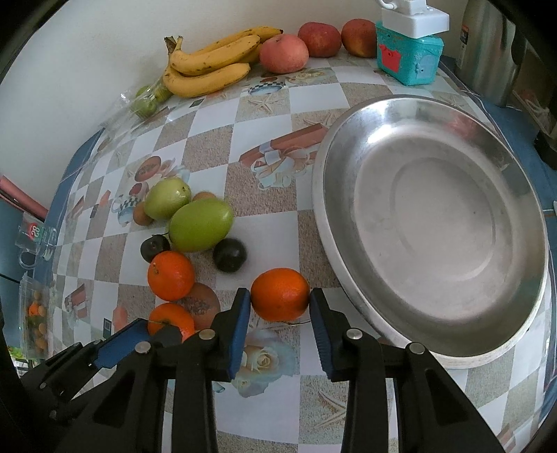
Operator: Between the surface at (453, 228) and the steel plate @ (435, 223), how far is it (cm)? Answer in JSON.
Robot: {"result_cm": 1.9}
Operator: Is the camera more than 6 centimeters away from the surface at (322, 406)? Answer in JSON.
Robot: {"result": true}
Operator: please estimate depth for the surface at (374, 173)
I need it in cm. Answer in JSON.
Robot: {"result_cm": 16.0}
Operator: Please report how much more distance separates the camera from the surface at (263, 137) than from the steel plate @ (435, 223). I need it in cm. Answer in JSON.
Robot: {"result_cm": 6.6}
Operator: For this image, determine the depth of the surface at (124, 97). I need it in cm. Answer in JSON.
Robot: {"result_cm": 33.3}
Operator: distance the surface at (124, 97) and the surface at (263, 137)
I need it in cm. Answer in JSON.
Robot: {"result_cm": 45.1}
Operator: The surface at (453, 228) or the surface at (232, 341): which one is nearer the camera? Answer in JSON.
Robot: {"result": "surface at (232, 341)"}
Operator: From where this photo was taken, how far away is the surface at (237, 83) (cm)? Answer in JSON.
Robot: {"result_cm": 26.9}
